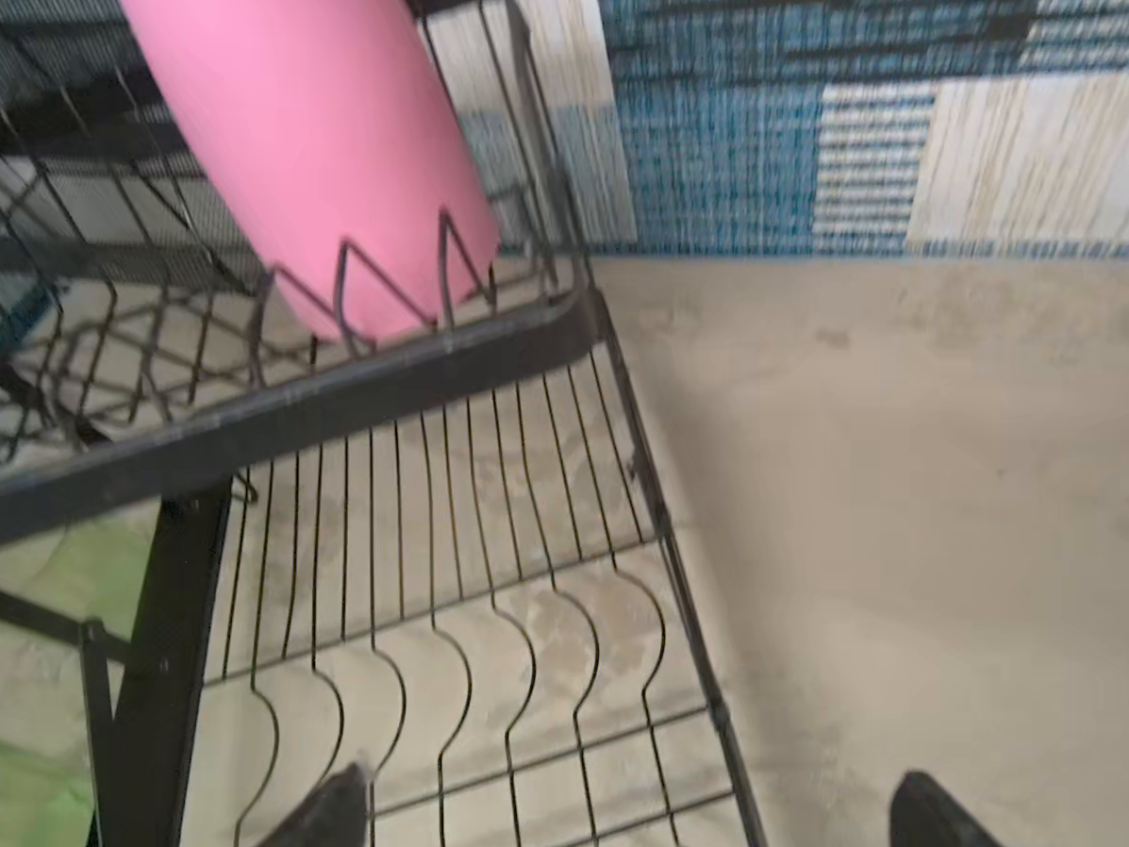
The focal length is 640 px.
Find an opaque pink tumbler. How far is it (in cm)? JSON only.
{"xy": [271, 20], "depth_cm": 15.4}
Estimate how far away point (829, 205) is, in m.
0.478
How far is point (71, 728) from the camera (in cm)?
39.4
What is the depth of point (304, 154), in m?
0.173
